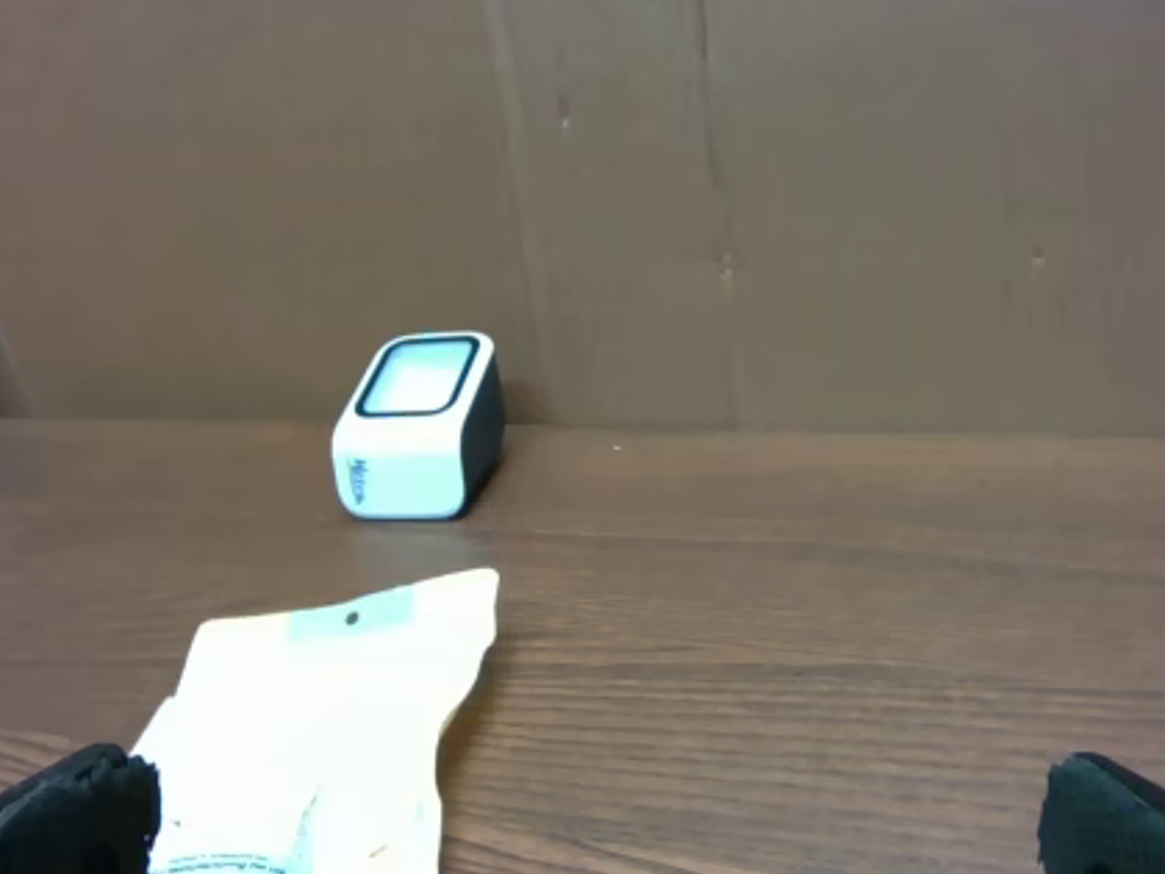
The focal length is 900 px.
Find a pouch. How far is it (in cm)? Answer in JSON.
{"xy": [306, 775], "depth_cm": 33.9}
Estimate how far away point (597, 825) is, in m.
0.333
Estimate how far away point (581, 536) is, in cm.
53.4
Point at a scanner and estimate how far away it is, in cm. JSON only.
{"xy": [417, 425], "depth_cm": 56.4}
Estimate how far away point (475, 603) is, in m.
0.421
